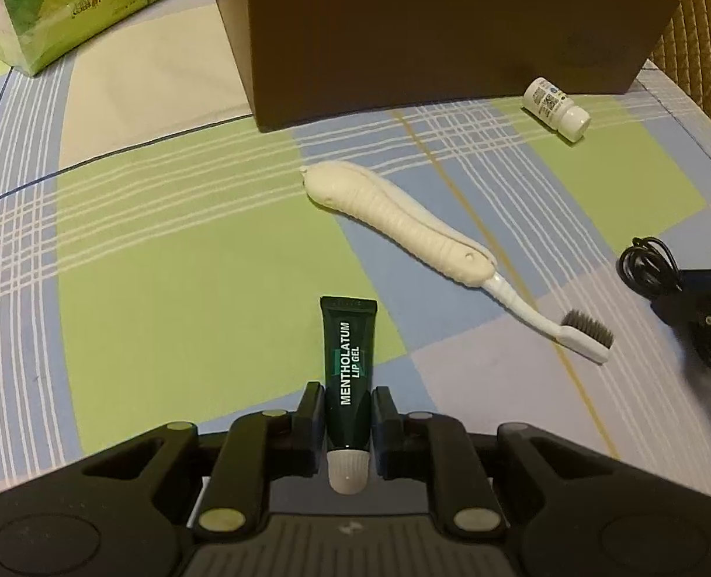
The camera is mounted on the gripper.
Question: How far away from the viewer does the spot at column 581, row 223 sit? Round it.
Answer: About 23 centimeters

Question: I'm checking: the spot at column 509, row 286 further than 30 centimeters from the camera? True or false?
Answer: False

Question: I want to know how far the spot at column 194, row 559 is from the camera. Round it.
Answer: About 5 centimeters

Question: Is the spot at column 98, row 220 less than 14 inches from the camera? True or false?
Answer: True

